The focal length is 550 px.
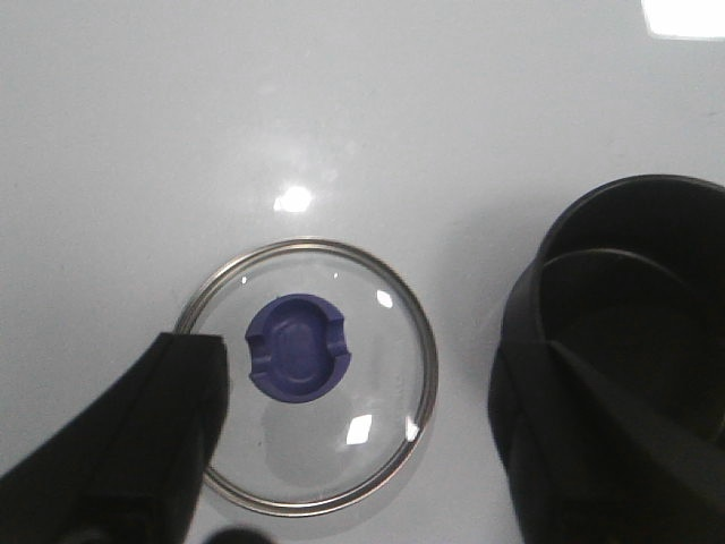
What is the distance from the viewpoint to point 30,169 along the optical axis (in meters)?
0.403

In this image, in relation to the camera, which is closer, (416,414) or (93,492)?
(93,492)

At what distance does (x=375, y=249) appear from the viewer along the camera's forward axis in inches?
15.49

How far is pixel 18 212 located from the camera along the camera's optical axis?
389 mm

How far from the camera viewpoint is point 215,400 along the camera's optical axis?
100 millimetres

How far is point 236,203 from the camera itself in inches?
15.81

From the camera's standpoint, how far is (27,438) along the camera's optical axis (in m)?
0.332

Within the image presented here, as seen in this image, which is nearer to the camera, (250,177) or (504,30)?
(250,177)

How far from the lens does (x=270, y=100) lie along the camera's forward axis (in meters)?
0.438

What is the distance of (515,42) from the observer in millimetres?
472

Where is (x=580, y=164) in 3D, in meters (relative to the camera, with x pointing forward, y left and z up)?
(0.428, -0.166, 0.063)

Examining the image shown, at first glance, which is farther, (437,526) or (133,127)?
(133,127)

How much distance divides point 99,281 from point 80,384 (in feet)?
0.222

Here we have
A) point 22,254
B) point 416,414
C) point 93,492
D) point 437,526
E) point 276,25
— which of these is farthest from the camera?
point 276,25

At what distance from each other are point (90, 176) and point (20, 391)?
0.501 feet

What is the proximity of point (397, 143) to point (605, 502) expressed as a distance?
1.225 feet

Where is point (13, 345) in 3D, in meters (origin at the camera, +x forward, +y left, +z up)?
(0.353, 0.221, -0.062)

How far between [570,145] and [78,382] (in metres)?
0.384

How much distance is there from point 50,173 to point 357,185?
8.69 inches

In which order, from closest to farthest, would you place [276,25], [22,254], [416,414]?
[416,414] → [22,254] → [276,25]

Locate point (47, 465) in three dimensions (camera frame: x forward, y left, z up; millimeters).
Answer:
(73, 41, -28)

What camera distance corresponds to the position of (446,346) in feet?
1.204

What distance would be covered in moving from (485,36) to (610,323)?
257 millimetres
